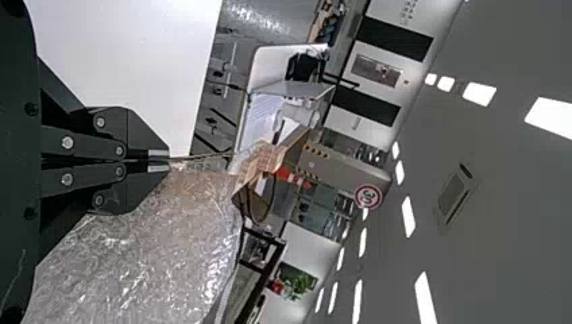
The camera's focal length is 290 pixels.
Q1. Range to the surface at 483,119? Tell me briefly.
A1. Measured from the camera, the surface at 483,119 is 410 centimetres away.

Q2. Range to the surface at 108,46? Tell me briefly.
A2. Measured from the camera, the surface at 108,46 is 31 centimetres away.

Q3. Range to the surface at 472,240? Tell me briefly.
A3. Measured from the camera, the surface at 472,240 is 313 centimetres away.

